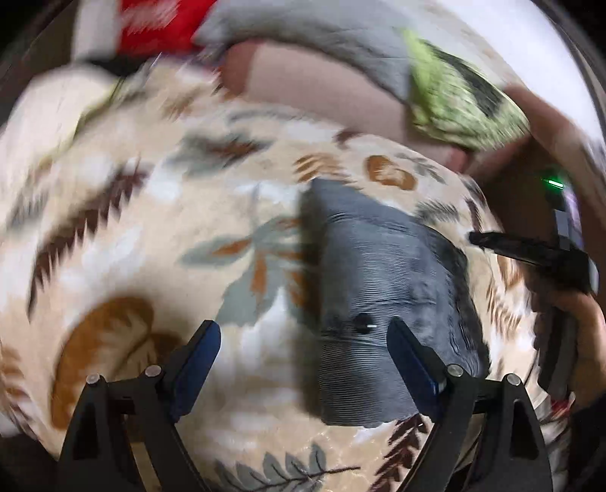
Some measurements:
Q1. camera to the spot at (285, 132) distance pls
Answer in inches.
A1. About 14.6 inches

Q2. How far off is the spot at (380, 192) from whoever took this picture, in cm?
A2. About 35.4 centimetres

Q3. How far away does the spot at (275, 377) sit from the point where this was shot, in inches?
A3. About 6.2 inches

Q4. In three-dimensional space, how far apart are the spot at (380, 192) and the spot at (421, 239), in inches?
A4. About 6.6 inches

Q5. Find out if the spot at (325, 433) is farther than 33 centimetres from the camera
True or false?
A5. False

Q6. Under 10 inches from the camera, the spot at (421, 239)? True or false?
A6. True

